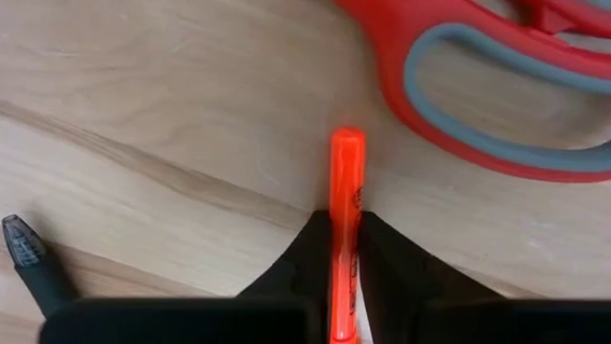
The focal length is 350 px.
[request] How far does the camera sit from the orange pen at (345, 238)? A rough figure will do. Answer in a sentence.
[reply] From where the picture was taken, the orange pen at (345, 238) is about 0.10 metres away.
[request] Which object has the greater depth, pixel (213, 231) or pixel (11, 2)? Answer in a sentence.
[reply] Looking at pixel (213, 231) and pixel (11, 2), the one further back is pixel (213, 231).
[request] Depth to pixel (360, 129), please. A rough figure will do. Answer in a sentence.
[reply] Pixel (360, 129) sits 0.08 metres from the camera.
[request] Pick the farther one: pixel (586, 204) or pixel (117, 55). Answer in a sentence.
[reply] Comparing pixel (117, 55) and pixel (586, 204), the more distant object is pixel (586, 204).
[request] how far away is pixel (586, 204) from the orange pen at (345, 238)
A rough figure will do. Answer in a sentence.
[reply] The actual distance between the orange pen at (345, 238) and pixel (586, 204) is close to 0.07 metres.
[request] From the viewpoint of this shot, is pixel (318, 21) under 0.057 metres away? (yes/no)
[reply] no
